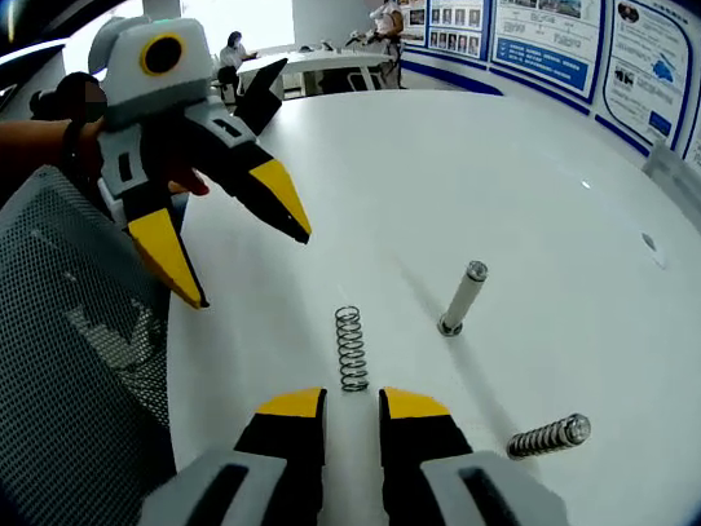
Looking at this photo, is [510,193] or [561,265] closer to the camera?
[561,265]

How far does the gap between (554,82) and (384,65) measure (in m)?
1.52

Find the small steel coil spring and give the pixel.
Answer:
(349, 348)

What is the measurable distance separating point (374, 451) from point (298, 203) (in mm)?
135

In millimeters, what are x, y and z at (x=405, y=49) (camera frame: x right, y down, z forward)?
(823, -3242, 3151)

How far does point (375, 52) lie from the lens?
75.80 inches

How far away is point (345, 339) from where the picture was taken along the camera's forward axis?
16.6 cm

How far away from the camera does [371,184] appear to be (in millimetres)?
286

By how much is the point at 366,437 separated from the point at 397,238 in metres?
0.16

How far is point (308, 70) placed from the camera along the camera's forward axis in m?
1.62

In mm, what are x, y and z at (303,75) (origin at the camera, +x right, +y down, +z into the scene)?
(-661, -2584, 3082)

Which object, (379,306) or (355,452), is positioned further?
(379,306)

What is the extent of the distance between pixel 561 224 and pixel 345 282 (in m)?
0.26

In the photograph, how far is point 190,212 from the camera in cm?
26.6

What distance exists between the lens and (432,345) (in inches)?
6.31

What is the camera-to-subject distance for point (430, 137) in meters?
0.39

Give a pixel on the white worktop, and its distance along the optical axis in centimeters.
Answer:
(517, 173), 31.5 centimeters

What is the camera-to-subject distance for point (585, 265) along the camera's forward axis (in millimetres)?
199

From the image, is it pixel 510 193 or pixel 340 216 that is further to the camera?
pixel 510 193
